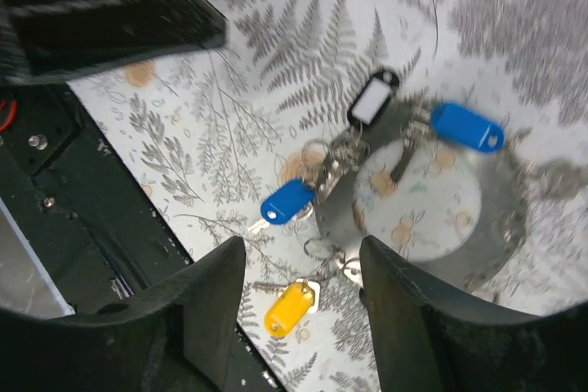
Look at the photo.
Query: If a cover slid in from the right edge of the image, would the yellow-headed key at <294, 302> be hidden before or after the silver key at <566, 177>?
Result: after
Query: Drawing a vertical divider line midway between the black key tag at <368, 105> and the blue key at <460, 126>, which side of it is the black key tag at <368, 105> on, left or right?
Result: left
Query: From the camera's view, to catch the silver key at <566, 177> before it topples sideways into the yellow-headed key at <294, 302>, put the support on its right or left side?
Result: left
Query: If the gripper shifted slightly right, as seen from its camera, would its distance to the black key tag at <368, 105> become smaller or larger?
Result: smaller
